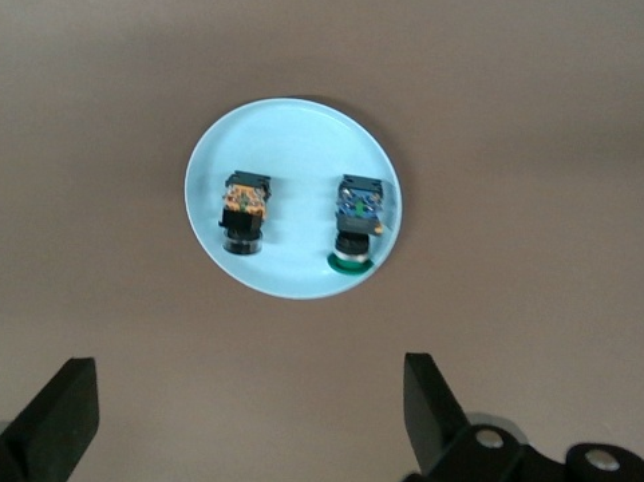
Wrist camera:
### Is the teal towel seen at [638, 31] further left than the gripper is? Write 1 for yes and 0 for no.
not in this picture

